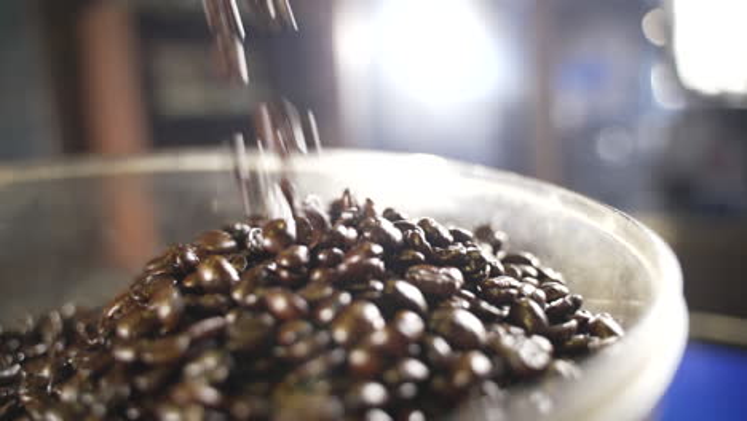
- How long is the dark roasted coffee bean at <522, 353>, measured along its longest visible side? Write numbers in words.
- one centimetre
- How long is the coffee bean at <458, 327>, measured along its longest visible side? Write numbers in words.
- one centimetre
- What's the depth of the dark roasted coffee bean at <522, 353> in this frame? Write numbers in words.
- eighteen centimetres
